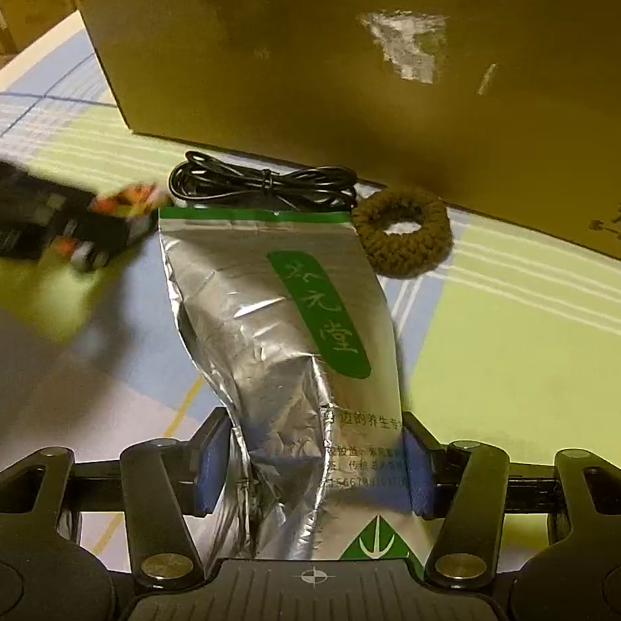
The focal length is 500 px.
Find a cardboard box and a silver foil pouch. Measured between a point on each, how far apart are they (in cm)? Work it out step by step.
Cardboard box: at (415, 61), depth ~ 17.9 cm
Silver foil pouch: at (288, 348), depth ~ 12.3 cm
Difference in the image plane ~ 11.6 cm
Depth difference = 17.9 - 12.3 = 5.6 cm
Distance = sqrt(difference in the image plane**2 + depth difference**2) = sqrt(11.6**2 + 5.6**2) = 12.9 cm
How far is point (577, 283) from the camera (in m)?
0.21
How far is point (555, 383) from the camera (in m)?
0.18
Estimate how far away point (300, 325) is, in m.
0.13
